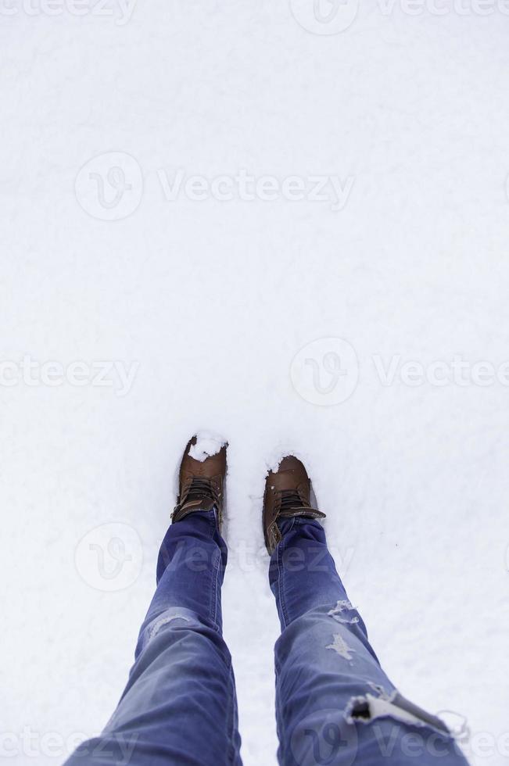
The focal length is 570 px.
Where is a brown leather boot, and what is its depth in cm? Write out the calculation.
Location: (286, 498)
Edge pixels: (270, 553), (298, 459)
Size in pixels = √((298 - 270)² + (553 - 459)²) = 98 px
Actual size ≈ 23.0 cm
Depth = focal length · actual size / size in pixels = 570 · 23.0 / 98 = 133.8 cm
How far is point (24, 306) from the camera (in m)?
1.401
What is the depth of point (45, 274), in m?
1.414
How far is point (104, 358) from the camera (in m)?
1.380
